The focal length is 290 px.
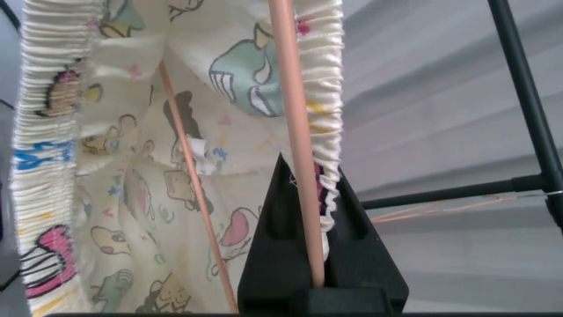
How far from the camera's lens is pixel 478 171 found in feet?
3.465

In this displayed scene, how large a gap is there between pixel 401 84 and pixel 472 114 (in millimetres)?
331

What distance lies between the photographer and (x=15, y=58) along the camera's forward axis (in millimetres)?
886

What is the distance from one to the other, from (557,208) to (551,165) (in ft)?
0.244

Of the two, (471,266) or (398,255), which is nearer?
(471,266)

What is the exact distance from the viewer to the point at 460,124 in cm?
112.5

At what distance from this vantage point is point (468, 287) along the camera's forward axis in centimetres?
107.7

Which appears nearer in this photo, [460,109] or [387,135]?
[460,109]

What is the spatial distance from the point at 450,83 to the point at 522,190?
78.9 cm

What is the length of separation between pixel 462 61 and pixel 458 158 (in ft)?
1.257

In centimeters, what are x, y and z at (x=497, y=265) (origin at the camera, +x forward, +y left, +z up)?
(101.1, -78.8, -38.6)

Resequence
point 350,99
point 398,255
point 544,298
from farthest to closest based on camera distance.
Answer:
point 350,99
point 398,255
point 544,298

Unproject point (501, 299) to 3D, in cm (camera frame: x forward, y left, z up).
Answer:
(100.5, -79.9, -50.7)

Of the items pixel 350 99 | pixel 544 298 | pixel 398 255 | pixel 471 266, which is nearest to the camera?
pixel 544 298

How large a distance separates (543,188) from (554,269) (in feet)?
2.196

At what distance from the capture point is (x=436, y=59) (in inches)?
46.53

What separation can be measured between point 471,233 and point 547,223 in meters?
0.224

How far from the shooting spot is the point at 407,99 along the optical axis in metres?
1.295

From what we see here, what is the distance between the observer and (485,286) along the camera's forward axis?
1.038 m

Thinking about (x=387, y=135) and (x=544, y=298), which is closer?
(x=544, y=298)

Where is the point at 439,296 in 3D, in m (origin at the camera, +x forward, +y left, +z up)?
(1.151, -0.656, -0.564)

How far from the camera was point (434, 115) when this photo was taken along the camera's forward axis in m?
1.208

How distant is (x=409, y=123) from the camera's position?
1.294m
